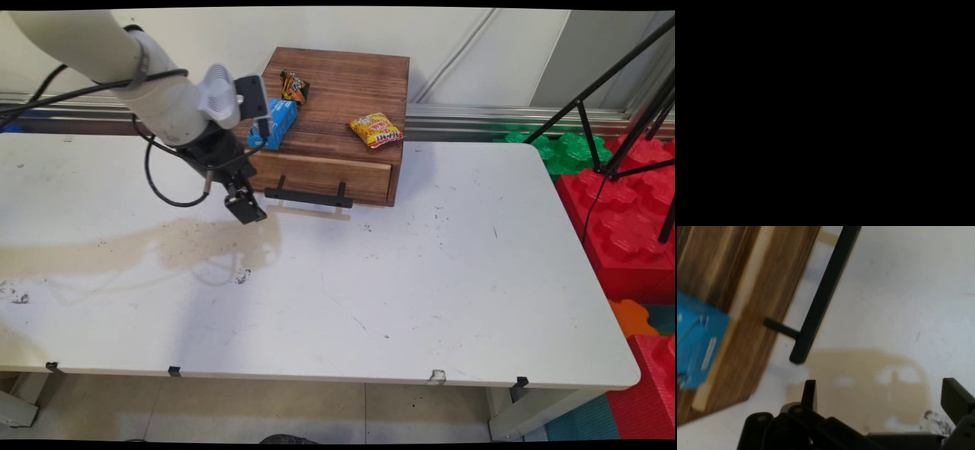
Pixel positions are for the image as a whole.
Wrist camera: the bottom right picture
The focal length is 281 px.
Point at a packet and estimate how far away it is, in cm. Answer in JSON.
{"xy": [695, 343], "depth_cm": 19.4}
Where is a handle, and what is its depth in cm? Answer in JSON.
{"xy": [823, 291], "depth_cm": 28.0}
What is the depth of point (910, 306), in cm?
33.4
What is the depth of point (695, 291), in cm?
23.8
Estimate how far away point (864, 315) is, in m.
0.345
